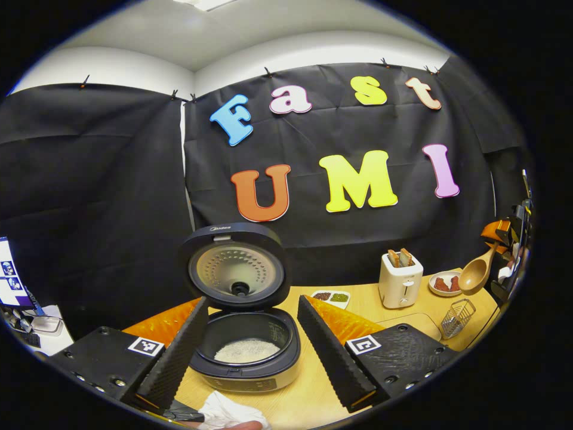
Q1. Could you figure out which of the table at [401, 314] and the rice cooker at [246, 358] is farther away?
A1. The table.

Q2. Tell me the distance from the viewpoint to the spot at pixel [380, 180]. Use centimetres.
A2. ~74.0 cm.

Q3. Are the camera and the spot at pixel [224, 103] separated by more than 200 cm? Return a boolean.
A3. False

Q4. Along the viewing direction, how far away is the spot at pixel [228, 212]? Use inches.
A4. ~35.9 in.

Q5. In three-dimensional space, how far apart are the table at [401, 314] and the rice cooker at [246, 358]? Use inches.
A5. ~17.3 in.

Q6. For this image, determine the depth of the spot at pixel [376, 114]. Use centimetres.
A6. ~72.6 cm.

